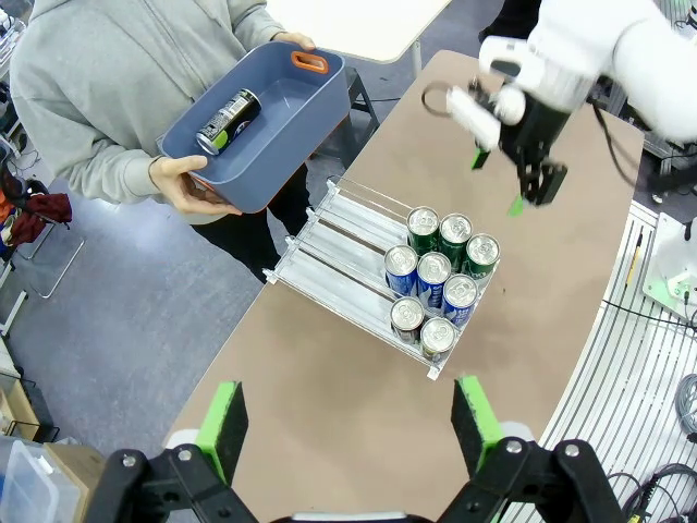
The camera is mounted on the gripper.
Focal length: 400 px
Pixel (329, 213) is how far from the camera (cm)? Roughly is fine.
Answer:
About 80 centimeters.
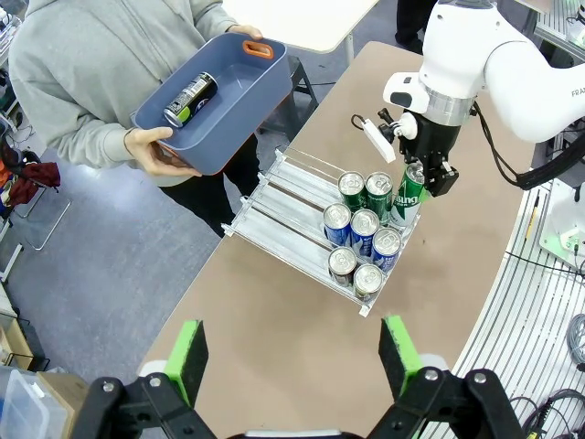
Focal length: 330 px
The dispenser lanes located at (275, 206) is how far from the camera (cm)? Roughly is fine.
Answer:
About 77 centimeters.
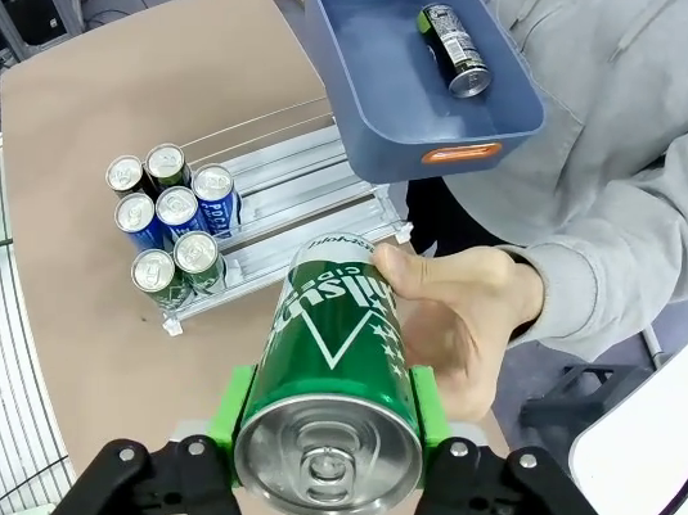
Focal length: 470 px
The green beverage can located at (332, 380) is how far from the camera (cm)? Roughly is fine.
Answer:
About 11 centimeters.
